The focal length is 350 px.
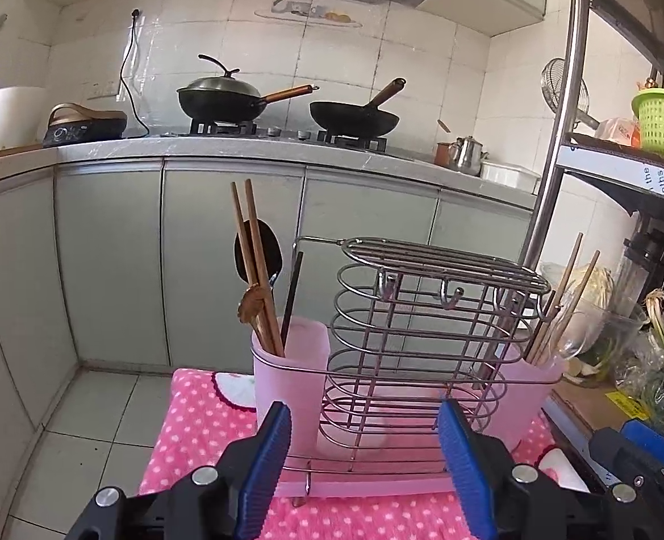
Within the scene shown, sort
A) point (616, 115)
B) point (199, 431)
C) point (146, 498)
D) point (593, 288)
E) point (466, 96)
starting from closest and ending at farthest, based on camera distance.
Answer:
1. point (146, 498)
2. point (199, 431)
3. point (593, 288)
4. point (616, 115)
5. point (466, 96)

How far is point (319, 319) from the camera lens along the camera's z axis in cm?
108.7

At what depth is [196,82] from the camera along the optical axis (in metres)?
0.98

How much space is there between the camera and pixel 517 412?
266 mm

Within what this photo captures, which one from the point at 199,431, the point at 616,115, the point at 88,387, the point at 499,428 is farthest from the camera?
the point at 88,387

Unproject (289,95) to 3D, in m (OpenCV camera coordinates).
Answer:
(-0.140, -0.546, 0.989)

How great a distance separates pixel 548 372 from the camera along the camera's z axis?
0.25 m

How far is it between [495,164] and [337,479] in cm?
120.3

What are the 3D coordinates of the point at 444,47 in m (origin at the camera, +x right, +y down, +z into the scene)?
(0.477, -1.054, 1.324)

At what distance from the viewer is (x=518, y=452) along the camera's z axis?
35.5cm

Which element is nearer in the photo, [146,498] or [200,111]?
[146,498]

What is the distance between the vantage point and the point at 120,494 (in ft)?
0.20

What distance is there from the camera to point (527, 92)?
1.09 meters

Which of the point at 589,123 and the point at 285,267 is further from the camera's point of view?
the point at 285,267

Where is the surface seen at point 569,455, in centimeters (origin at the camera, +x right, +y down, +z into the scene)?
(36.9, 27.8, 39.3)

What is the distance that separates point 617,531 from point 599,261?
997mm

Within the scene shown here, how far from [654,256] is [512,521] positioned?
726 mm

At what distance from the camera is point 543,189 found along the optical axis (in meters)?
0.54

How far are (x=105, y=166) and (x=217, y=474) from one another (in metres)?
1.03

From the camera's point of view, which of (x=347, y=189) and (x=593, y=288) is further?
(x=347, y=189)

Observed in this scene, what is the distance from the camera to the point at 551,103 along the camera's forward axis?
1.704 feet

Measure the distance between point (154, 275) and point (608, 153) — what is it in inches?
43.79

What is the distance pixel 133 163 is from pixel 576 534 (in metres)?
1.06
